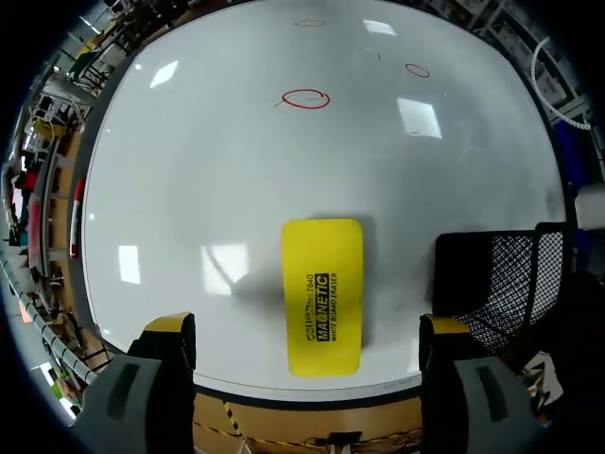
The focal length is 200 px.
Prompt: What is the depth value of pixel (184, 292)?
A. 4 centimetres B. 15 centimetres C. 8 centimetres
Response: B

Prompt: Pixel (275, 179): more than 7 centimetres from the lens or not?
A. No B. Yes
Response: B

Prompt: Need the farther of pixel (319, 265) and pixel (380, 194) from the camera.
A. pixel (319, 265) B. pixel (380, 194)
Response: B

Prompt: Farther one, pixel (409, 235) or pixel (293, 263)?
A. pixel (409, 235) B. pixel (293, 263)
Response: A

Prompt: Give me the range from the camera to pixel (368, 95).
A. 15 centimetres B. 8 centimetres
Response: A

Prompt: Estimate how far pixel (275, 179) lies from pixel (293, 263) in the physical scene.
A. 39 centimetres B. 7 centimetres C. 12 centimetres D. 22 centimetres
Response: B

